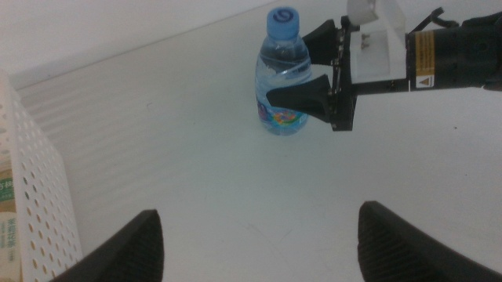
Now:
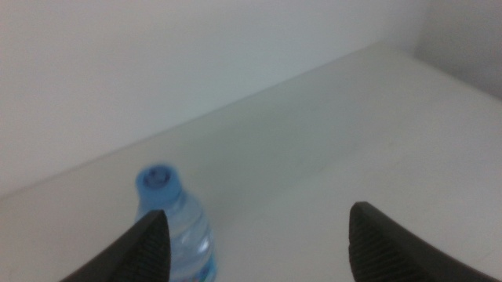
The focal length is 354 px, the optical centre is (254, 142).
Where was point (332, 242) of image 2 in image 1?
[407, 107]
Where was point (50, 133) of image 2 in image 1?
out of view
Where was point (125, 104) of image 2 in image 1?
out of view
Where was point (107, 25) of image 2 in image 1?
out of view
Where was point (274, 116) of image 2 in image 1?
out of view
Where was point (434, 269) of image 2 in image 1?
on the gripper
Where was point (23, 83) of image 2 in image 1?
out of view
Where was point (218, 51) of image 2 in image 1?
out of view
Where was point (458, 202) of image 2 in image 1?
out of view
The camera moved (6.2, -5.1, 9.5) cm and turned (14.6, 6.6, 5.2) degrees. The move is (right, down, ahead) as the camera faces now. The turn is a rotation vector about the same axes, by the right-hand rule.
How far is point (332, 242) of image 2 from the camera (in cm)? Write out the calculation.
In image 1: (407, 107)
Lens distortion: small
Corrected for the turn = (407, 107) rotated by (-14.6, -6.6, -5.2) degrees = (361, 186)
Parallax in y = 186 - 242 = -56 px
Pixels from centre = 186 - 142 = 44 px
Depth = (focal length * move down - pixels from centre * move ahead) / parallax = (354 * (-5.1) - 44 * 9.5) / (-56) = (-1805.4 - 418) / (-56) = -2223.4 / (-56) = 39.7 cm
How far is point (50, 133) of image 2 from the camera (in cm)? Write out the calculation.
In image 1: out of view, so can't triangulate
Depth by eye ~ 43.6 cm
